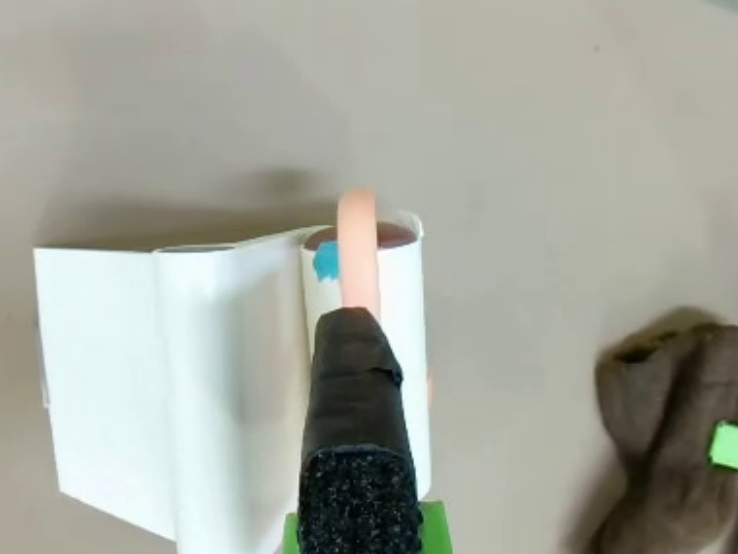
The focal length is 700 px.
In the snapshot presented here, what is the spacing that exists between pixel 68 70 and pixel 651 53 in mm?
289

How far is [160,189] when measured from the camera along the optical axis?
272 mm

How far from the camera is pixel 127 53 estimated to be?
25.9cm

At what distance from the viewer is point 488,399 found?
34.4 cm

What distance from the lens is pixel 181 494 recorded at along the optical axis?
0.660 ft

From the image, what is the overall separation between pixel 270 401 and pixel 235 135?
4.65 inches

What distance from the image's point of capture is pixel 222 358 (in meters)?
0.196

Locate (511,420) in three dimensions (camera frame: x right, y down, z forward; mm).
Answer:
(75, 73, 352)

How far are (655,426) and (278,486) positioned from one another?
0.234 metres

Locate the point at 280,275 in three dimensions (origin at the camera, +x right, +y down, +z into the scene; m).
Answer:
(-0.028, -0.001, 0.221)

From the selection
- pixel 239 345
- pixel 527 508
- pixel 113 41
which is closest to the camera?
pixel 239 345

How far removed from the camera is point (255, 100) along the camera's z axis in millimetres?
281

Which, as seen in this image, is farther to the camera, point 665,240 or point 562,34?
point 665,240

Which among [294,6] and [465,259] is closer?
[294,6]

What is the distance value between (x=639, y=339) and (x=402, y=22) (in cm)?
21.6

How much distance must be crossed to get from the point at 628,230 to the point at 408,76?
147 millimetres

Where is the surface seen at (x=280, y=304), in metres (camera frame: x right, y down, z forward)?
(-0.028, 0.008, 0.222)

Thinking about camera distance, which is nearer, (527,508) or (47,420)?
(47,420)

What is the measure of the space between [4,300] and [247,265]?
122mm

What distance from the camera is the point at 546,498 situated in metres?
0.370

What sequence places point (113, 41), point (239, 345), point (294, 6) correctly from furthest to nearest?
point (294, 6) → point (113, 41) → point (239, 345)

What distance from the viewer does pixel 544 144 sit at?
334mm

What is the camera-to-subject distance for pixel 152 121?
267 millimetres
